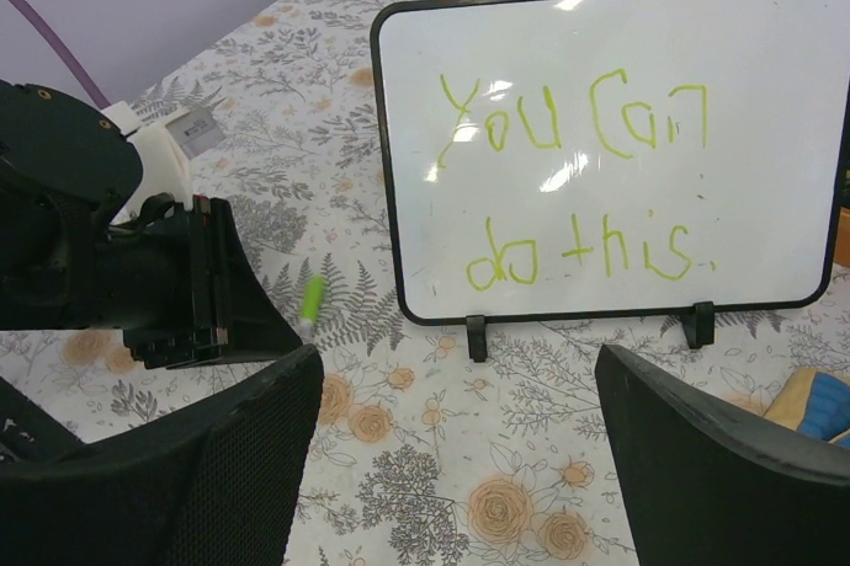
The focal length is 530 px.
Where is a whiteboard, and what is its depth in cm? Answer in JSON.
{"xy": [614, 127], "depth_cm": 33.7}
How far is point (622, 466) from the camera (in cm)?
12.8
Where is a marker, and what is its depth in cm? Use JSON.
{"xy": [312, 293], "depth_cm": 44.0}
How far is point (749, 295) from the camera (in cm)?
36.7
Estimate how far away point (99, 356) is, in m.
0.424
